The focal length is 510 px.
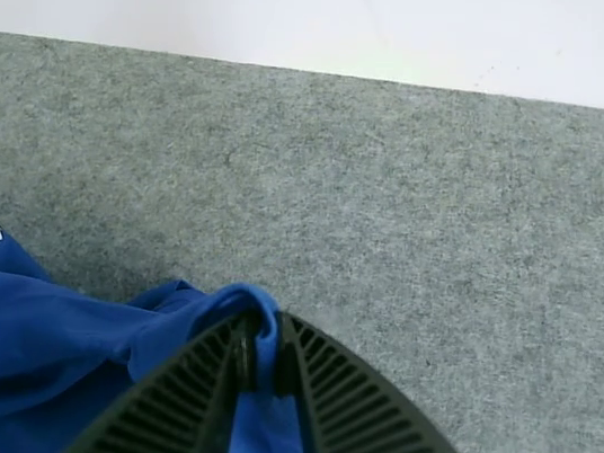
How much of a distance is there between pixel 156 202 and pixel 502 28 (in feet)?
0.851

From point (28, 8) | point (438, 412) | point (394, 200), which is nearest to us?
point (438, 412)

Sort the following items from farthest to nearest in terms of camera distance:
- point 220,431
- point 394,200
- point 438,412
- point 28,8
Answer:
point 28,8
point 394,200
point 438,412
point 220,431

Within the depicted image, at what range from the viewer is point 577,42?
1.141ft

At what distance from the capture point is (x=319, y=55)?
37.7cm

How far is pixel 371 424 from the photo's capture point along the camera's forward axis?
9.0 cm

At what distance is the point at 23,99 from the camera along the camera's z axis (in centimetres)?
35.8

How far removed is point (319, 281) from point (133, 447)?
0.725 feet

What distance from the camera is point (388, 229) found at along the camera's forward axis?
0.321 meters

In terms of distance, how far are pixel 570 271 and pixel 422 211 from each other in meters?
0.096

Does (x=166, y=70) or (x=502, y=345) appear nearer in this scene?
(x=502, y=345)

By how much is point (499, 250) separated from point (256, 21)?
0.229 metres

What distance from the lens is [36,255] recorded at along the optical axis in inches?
11.84

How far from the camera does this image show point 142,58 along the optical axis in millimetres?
383

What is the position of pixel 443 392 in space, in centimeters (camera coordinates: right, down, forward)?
(7.5, 8.9, 27.2)

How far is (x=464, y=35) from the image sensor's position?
354 millimetres

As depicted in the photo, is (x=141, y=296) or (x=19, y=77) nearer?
(x=141, y=296)

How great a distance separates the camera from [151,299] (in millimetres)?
269

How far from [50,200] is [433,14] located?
27.7cm

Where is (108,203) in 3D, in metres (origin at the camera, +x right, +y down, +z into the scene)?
(-0.120, -0.014, 0.320)

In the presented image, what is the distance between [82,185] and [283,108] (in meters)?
0.143

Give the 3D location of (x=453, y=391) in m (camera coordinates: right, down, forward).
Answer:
(0.081, 0.088, 0.272)

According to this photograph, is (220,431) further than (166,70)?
No
